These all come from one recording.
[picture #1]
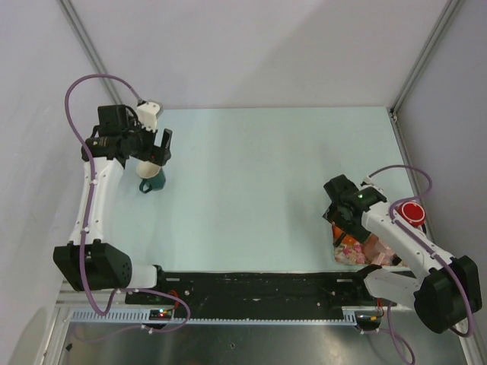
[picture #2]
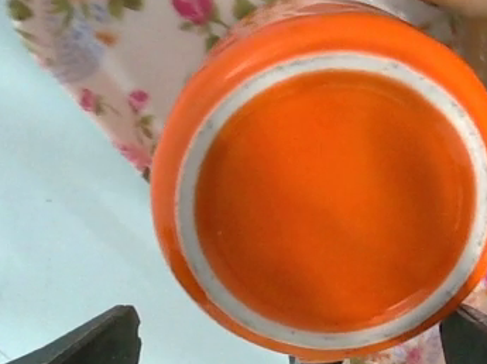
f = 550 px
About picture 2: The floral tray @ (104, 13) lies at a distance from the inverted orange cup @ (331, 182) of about 0.115 m.
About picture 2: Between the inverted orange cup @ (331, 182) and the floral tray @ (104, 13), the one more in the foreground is the inverted orange cup.
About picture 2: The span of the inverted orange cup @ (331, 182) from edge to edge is 0.076 m.
